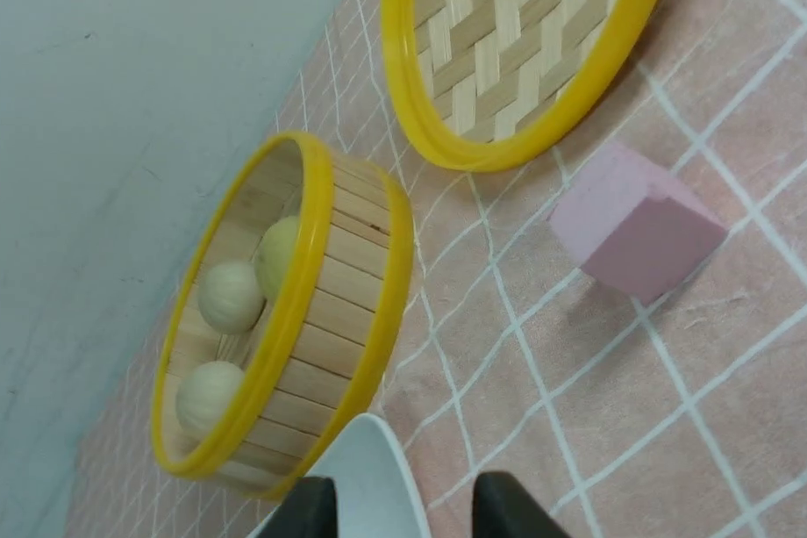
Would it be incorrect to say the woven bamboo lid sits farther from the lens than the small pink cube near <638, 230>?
no
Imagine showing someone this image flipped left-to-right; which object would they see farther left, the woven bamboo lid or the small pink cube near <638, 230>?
the small pink cube
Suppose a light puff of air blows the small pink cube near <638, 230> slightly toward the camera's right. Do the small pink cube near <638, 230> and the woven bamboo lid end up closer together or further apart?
further apart
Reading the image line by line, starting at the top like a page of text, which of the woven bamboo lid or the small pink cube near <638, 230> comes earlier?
the woven bamboo lid
